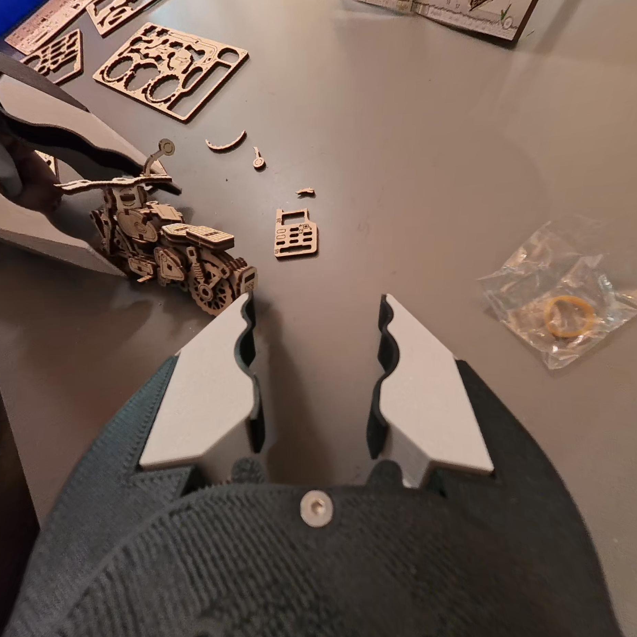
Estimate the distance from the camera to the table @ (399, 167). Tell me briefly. The depth at the table @ (399, 167) is 18.2 cm.
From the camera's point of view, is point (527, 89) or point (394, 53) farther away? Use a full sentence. Between point (394, 53) and point (527, 89), the greater distance from the camera belongs to point (394, 53).
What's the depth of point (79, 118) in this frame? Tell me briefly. The z-distance from the camera to point (79, 118) is 17.1 cm.
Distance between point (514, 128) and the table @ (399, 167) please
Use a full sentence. A straight line from point (514, 128) to the table @ (399, 167) would be 7.2 cm long.
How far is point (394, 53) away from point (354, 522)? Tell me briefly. The distance of point (394, 53) from point (354, 522) is about 29.9 cm.
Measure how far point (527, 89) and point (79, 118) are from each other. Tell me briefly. Point (527, 89) and point (79, 118) sit about 28.6 cm from each other.
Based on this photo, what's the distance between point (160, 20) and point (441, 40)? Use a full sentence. A string stretched from point (160, 20) to point (441, 40) would measure 31.4 cm.
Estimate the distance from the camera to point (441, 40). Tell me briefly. Point (441, 40) lies at roughly 20.8 cm from the camera.
